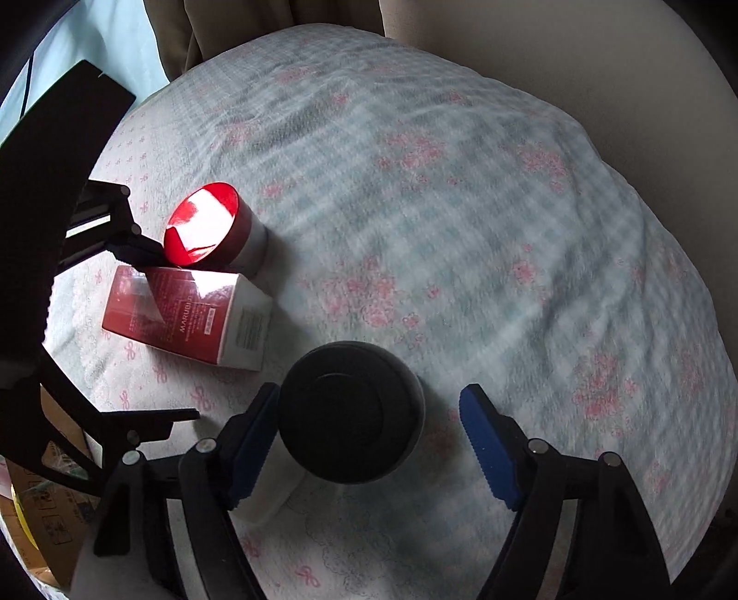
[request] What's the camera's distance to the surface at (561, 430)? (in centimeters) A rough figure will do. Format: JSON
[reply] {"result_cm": 10}
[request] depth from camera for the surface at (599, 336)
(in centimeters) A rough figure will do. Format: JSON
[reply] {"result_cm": 11}
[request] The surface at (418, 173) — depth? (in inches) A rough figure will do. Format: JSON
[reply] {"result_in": 6}
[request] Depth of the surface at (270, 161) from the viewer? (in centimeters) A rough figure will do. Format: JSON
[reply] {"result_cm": 17}
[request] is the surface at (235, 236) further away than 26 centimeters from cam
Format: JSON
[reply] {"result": false}
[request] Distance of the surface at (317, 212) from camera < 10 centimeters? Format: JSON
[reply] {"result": false}
